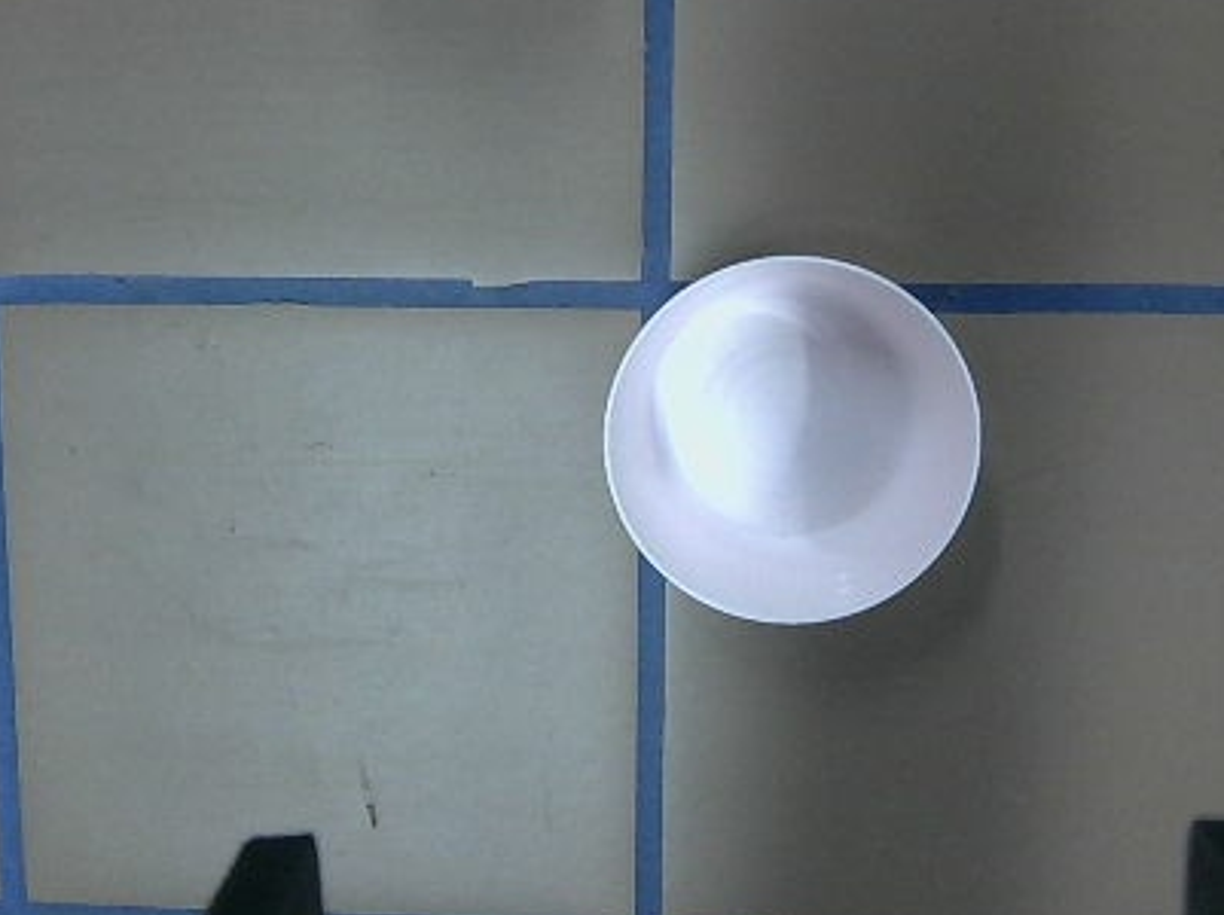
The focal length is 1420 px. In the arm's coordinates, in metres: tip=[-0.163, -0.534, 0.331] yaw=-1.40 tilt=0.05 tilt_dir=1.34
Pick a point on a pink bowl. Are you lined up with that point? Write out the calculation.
Pink bowl: at (795, 440)
Where the gripper would land: (722, 426)
Gap right in the image ≈ 0.024 m
Gap up in the image ≈ -0.006 m
Image right, in the arm's axes = (cos(yaw), sin(yaw)) = (cos(-1.40), sin(-1.40)) = (0.170, -0.985)
Image up, in the arm's axes = (-sin(yaw), cos(yaw)) = (0.985, 0.170)
Move = gap right × image right + gap up × image up = 0.024 × (0.170, -0.985) + (-0.006) × (0.985, 0.170) = (-0.002, -0.025) m
New position = tip + move = (-0.163, -0.534) + (-0.002, -0.025) = (-0.165, -0.559) m
Distance to move = √((-0.002)² + (-0.025)²) = 0.025 m
Lined up (within 0.02 m)? 0.025 ≥ 0.02, so no
